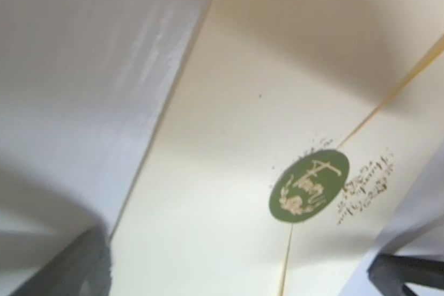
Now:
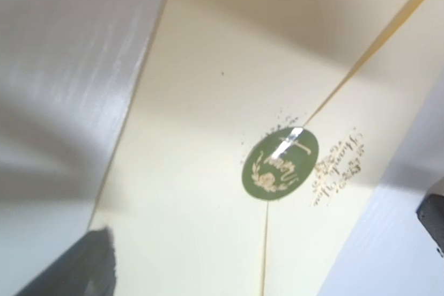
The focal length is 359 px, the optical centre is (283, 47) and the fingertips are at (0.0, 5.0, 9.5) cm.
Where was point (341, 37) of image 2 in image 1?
[380, 64]
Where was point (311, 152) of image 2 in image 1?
[341, 173]
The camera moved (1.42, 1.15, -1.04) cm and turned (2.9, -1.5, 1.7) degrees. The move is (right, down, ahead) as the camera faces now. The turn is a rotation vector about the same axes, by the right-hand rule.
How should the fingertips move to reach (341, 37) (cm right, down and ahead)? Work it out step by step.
In image 1: (380, 64)
Lens distortion: small
With the camera's turn undone = (380, 64) rotated by (-2.9, 1.5, -1.7) degrees = (391, 79)
Shift in x = 391 - 341 = 50 px
Pixels from centre = 391 - 283 = 108 px
Depth = (focal length * move right - pixels from centre * move ahead) / shift = (359 * 1.42 - 108 * (-1.04)) / 50 = (509.78 - (-112.32)) / 50 = 622.1 / 50 = 12.4 cm
Right of the camera = (x - centre x) * depth / focal length = (341 - 283) * 12.4 / 359 = 2.0 cm
Down from the camera = (y - centre y) * depth / focal length = (37 - 47) * 12.4 / 359 = -0.3 cm
From the fingertips = (right, down, depth) - fingertips = (2.0, -0.3, 12.4) - (0.0, 5.0, 9.5) = (2.0, -5.3, 2.9) cm
Would closing now pinch that exact spot? no
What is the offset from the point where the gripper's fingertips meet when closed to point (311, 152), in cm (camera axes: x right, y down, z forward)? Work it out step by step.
In image 1: (341, 173)
Lens distortion: small
With the camera's turn undone = (341, 173) rotated by (-2.9, 1.5, -1.7) degrees = (356, 192)
Shift in x = 356 - 311 = 45 px
Pixels from centre = 356 - 283 = 73 px
Depth = (focal length * move right - pixels from centre * move ahead) / shift = (359 * 1.42 - 73 * (-1.04)) / 45 = (509.78 - (-75.92)) / 45 = 585.7 / 45 = 13.0 cm
Right of the camera: about 1.0 cm
Down from the camera: about 3.6 cm
From the fingertips = (right, down, depth) - fingertips = (1.0, 3.6, 13.0) - (0.0, 5.0, 9.5) = (1.0, -1.4, 3.5) cm
Would closing now pinch that exact spot? no
